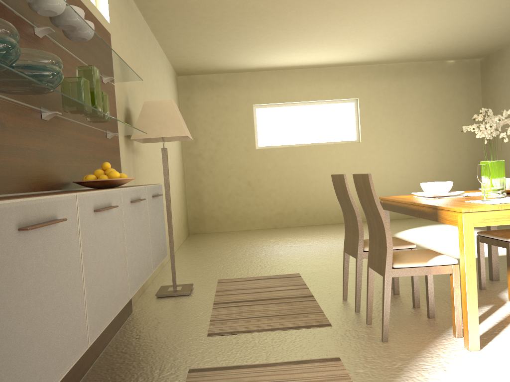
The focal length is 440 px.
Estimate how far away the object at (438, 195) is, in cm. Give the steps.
Edge pixels: (413, 195), (463, 194)
True span ≈ 37.9 cm
Apparent span = √((463 − 413)² + (195 − 194)²) = 50 px
Depth = focal length × true span ÷ apparent span = 440 × 37.9 ÷ 50 = 333.5 cm
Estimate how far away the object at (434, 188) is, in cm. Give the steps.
Edge pixels: (420, 186), (452, 185)
True span ≈ 24.5 cm
Apparent span = √((452 − 420)² + (186 − 185)²) = 32 px
Depth = focal length × true span ÷ apparent span = 440 × 24.5 ÷ 32 = 336.9 cm
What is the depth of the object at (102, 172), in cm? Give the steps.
Edge pixels: (83, 178), (126, 175)
True span ≈ 24.3 cm
Apparent span = √((126 − 83)² + (178 − 175)²) = 43 px
Depth = focal length × true span ÷ apparent span = 440 × 24.3 ÷ 43 = 248.7 cm
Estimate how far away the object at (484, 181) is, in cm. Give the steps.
Edge pixels: (483, 161), (484, 200)
True span ≈ 24.5 cm
Apparent span = √((484 − 483)² + (200 − 161)²) = 39 px
Depth = focal length × true span ÷ apparent span = 440 × 24.5 ÷ 39 = 276.4 cm
